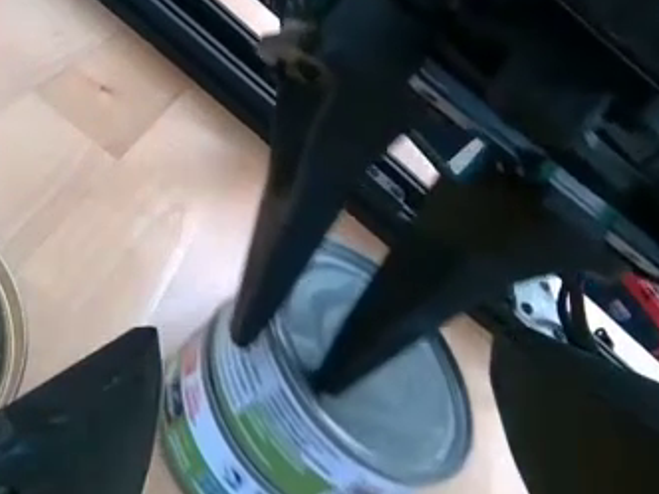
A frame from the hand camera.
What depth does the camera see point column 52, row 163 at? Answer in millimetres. 251mm
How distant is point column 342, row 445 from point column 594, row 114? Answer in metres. 0.099m
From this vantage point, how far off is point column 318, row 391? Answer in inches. 6.8in
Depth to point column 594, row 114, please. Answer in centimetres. 15.0cm
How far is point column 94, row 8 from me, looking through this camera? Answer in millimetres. 349mm
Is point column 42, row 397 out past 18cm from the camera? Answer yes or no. no
